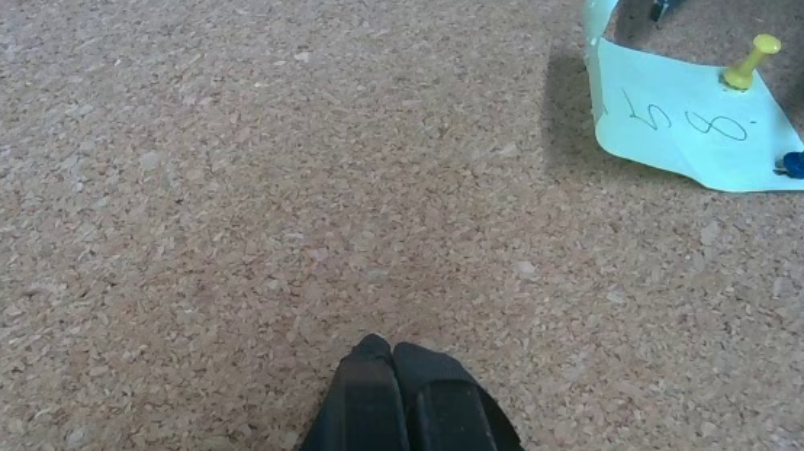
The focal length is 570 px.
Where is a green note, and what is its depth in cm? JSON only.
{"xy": [666, 113], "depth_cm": 15.0}
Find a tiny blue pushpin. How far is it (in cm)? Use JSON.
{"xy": [796, 163], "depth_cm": 13.8}
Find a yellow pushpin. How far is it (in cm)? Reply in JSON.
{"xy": [737, 76], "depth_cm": 15.6}
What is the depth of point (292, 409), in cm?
10.0
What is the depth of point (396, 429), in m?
0.073
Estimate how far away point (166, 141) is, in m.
0.133
